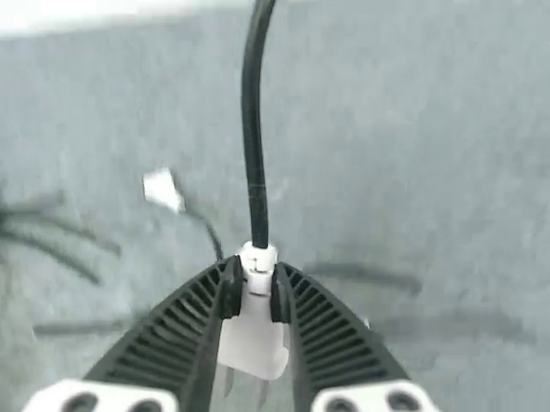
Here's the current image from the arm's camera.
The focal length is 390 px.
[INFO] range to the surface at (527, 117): 383 mm
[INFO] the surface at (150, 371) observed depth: 81 mm
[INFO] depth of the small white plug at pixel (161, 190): 346 mm
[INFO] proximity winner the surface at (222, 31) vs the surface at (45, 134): The surface at (45, 134)
